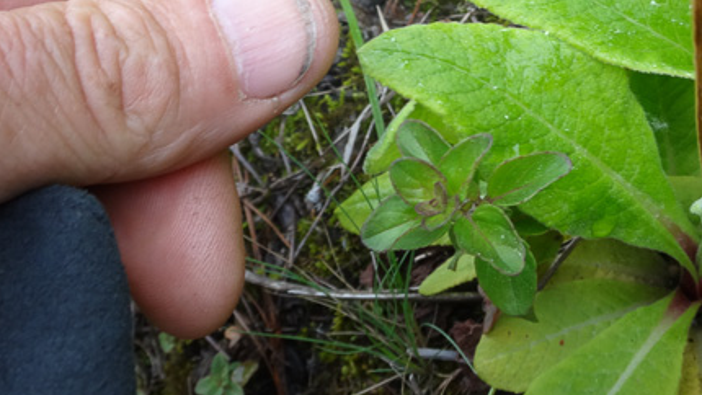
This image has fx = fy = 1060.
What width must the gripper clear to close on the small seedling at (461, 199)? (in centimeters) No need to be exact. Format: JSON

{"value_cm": 3}

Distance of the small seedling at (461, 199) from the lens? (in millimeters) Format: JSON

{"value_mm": 181}

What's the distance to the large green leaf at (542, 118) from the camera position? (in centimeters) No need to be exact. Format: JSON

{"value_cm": 20}

